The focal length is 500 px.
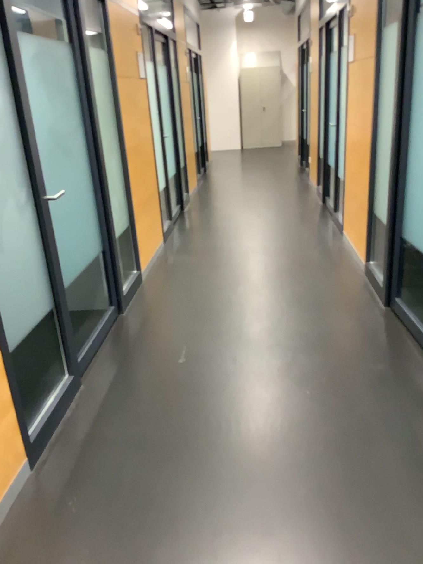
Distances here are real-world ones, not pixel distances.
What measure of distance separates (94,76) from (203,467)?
2.75m

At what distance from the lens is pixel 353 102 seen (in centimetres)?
390

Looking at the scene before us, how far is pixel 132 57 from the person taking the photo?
3.71 metres

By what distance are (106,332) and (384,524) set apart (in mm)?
2044

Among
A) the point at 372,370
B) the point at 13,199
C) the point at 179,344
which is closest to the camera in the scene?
the point at 13,199

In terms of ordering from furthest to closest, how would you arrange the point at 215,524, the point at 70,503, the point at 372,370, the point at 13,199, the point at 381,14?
the point at 381,14 → the point at 372,370 → the point at 13,199 → the point at 70,503 → the point at 215,524

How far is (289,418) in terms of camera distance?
2.31 metres

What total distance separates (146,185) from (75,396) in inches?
89.3

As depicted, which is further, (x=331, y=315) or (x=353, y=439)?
(x=331, y=315)

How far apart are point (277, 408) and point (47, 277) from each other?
1266 mm

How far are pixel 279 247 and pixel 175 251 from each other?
39.4 inches

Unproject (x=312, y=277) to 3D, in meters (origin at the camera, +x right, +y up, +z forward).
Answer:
(0.80, 0.03, 3.92)

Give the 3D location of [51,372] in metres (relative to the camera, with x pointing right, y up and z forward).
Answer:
(-0.92, -0.52, 2.87)

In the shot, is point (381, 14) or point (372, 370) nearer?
point (372, 370)

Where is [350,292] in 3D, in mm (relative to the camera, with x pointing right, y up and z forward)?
(1019, -75, 3641)

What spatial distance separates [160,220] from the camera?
196 inches

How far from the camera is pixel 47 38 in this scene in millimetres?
2964

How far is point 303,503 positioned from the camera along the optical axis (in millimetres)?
1832

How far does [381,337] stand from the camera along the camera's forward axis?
3.00m

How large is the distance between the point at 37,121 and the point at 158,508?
187 cm

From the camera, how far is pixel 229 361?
2.83m

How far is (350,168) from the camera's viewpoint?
4135mm

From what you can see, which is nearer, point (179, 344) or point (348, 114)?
point (179, 344)
